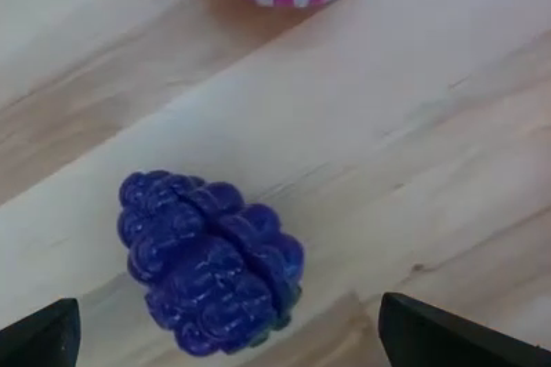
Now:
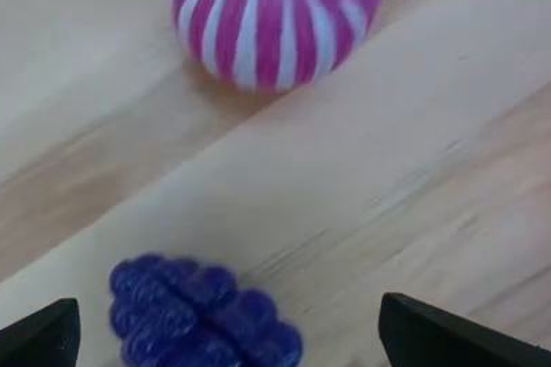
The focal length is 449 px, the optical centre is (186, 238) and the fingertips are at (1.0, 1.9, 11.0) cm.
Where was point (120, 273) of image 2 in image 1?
[130, 185]
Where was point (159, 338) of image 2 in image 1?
[165, 243]
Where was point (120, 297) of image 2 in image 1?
[130, 206]
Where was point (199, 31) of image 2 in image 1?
out of view
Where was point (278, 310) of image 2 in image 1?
[281, 224]
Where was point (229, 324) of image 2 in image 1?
[235, 229]
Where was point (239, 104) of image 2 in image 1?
[255, 29]
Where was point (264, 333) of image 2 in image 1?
[267, 240]
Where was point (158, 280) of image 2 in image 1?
[167, 189]
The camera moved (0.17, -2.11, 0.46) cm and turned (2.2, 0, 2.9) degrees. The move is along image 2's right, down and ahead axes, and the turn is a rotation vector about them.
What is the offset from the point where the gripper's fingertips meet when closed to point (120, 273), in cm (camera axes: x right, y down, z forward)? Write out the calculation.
In image 1: (130, 185)
Lens distortion: small
Corrected for the turn = (130, 185) rotated by (-2.2, 0, -2.9) degrees = (128, 205)
Parallax in y = 205 − 273 = -68 px
Pixels from centre = 205 − 238 = -33 px
Depth = (focal length × move down − pixels from centre × move ahead) ÷ parallax = (449 × (-2.11) − (-33) × 0.46) ÷ (-68) = (-947.39 − (-15.18)) ÷ (-68) = -932.21 ÷ (-68) = 13.7 cm
Right of the camera = (x − centre x) × depth ÷ focal length = (120 − 186) × 13.7 ÷ 449 = -2.0 cm
Down from the camera = (y − centre y) × depth ÷ focal length = (273 − 238) × 13.7 ÷ 449 = 1.1 cm
Offset = (right, down, depth) − fingertips = (-2.0, 1.1, 13.7) − (1.0, 1.9, 11.0) = (-3.0, -0.8, 2.7) cm
Between the fingers? no
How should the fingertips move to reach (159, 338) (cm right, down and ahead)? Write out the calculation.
In image 1: (165, 243)
Lens distortion: small
Corrected for the turn = (165, 243) rotated by (-2.2, 0, -2.9) degrees = (166, 261)
Parallax in y = 261 − 338 = -77 px
Pixels from centre = 261 − 238 = 23 px
Depth = (focal length × move down − pixels from centre × move ahead) ÷ parallax = (449 × (-2.11) − 23 × 0.46) ÷ (-77) = (-947.39 − 10.58) ÷ (-77) = -957.97 ÷ (-77) = 12.4 cm
Right of the camera = (x − centre x) × depth ÷ focal length = (159 − 186) × 12.4 ÷ 449 = -0.7 cm
Down from the camera = (y − centre y) × depth ÷ focal length = (338 − 238) × 12.4 ÷ 449 = 2.8 cm
Offset = (right, down, depth) − fingertips = (-0.7, 2.8, 12.4) − (1.0, 1.9, 11.0) = (-1.7, 0.9, 1.4) cm
Between the fingers? maybe
